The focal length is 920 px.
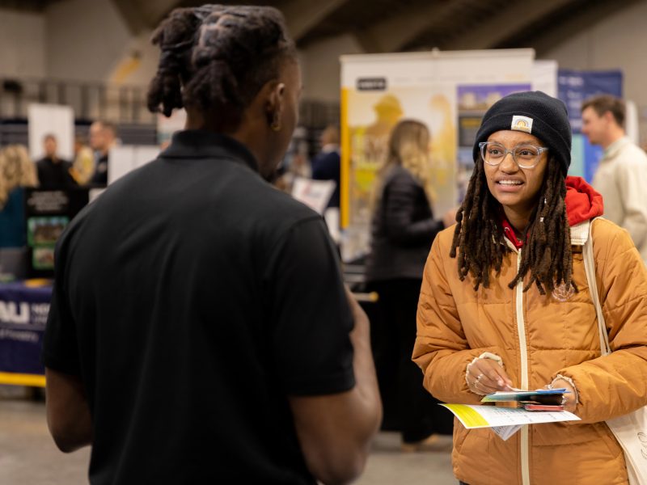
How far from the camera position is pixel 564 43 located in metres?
20.8

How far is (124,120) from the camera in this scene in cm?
1628

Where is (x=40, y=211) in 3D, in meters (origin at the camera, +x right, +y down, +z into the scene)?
(-1.83, -0.20, 5.97)

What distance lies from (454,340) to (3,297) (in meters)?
4.51

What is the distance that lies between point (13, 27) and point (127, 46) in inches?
79.8

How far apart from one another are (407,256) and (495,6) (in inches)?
624

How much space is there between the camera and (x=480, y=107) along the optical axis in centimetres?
582

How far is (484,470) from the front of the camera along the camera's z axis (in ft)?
6.21

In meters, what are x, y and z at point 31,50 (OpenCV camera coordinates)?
(-5.29, -3.48, 16.73)

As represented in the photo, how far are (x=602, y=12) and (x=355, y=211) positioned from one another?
15689 mm

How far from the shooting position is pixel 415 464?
4676 millimetres

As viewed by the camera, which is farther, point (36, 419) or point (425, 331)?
point (36, 419)

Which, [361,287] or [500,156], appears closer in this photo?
[500,156]

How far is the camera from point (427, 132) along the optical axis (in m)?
4.73

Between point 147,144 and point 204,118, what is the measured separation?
9.76m

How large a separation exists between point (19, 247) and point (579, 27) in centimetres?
1662

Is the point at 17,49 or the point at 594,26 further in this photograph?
the point at 594,26

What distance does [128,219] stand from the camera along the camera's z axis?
1.26 metres

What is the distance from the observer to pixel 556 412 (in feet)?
5.71

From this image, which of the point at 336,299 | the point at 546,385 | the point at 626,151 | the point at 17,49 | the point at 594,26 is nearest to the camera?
the point at 336,299

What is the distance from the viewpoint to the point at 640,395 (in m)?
1.80

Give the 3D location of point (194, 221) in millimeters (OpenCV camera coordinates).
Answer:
(-168, -27, 1203)

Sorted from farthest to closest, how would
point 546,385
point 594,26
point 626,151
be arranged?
point 594,26 > point 626,151 > point 546,385
